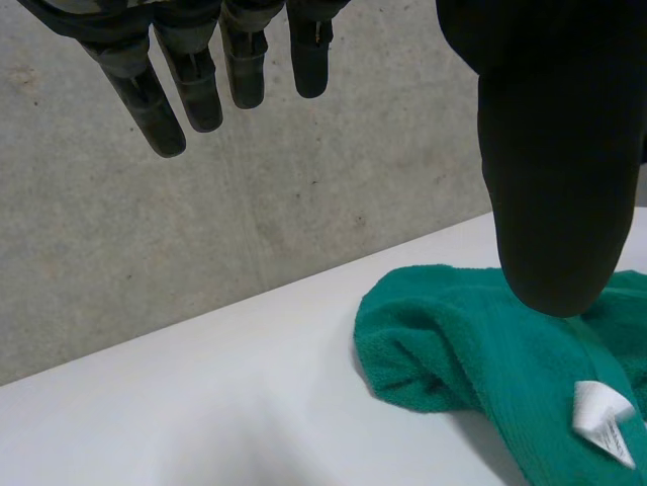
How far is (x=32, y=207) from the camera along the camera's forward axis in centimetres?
56.8

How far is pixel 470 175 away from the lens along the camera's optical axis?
0.880 meters

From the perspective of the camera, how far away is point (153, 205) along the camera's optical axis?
63.2 cm

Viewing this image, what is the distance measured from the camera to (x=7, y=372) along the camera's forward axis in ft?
1.926

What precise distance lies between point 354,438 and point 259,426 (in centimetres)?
10.3

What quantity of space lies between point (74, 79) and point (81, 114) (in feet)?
0.160

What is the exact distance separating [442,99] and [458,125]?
0.220 feet

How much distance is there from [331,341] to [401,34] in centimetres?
59.9

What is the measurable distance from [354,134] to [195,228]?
13.36 inches

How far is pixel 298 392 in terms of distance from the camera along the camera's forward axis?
44.0 cm

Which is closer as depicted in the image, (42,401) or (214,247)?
(42,401)

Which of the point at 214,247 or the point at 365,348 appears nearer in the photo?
the point at 365,348

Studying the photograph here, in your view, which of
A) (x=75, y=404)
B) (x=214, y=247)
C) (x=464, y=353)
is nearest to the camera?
(x=464, y=353)

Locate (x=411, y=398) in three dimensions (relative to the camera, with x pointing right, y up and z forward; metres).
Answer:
(0.086, -0.149, 0.388)

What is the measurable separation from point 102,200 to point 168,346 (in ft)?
0.801

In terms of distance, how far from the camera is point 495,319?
1.178ft

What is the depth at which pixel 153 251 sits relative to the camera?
2.109 feet

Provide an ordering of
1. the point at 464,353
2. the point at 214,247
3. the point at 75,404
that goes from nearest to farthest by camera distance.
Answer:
the point at 464,353 < the point at 75,404 < the point at 214,247

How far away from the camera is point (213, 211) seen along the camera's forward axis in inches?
26.44

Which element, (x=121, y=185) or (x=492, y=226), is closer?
(x=121, y=185)

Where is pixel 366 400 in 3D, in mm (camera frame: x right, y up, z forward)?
(43, -157, 404)

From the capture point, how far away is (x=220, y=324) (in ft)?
2.098

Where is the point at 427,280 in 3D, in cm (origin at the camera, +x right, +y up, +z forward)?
(13.6, -4.6, 52.6)
